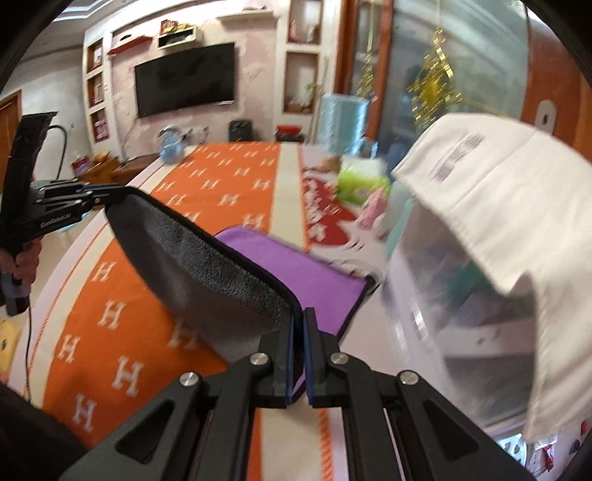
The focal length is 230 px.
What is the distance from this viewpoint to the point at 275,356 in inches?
3.14

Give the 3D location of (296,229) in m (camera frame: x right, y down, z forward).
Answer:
(-0.002, -0.050, 0.453)

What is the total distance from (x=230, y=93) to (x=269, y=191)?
5.873 feet

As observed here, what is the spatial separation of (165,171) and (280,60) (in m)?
1.621

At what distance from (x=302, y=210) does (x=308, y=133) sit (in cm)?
168.7

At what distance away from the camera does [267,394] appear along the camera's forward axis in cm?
6.2

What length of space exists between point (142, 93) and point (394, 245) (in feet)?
8.538

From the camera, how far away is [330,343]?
89 mm

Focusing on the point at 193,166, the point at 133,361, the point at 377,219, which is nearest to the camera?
the point at 133,361

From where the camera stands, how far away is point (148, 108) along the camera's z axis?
5.181ft

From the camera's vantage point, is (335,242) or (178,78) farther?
(178,78)

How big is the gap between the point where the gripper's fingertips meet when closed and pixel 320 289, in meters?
0.212

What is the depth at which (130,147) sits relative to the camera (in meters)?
1.861

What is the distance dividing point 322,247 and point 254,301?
0.301 meters

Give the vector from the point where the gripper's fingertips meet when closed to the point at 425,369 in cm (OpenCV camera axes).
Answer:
(11.5, 6.7, 3.2)

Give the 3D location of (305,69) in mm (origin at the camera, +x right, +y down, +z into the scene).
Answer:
(80, -1682, 1549)

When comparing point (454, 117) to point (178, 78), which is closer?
point (454, 117)

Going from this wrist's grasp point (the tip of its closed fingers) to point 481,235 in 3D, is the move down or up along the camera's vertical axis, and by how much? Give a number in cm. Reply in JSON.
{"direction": "up", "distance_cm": 4.9}

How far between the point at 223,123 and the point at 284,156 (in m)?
1.601

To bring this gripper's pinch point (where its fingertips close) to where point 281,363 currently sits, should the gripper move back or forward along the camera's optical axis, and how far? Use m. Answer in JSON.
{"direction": "back", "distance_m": 0.054}

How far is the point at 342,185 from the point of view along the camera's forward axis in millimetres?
529

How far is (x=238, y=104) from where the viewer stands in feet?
5.789

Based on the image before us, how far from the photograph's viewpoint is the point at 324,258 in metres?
0.399

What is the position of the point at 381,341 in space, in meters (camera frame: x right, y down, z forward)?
(0.117, 0.121, 0.284)

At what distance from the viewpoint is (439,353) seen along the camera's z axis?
15.0 cm

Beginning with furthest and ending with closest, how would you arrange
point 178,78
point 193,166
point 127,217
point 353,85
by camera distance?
point 178,78
point 353,85
point 193,166
point 127,217

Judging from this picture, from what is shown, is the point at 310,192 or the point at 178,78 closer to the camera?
the point at 310,192
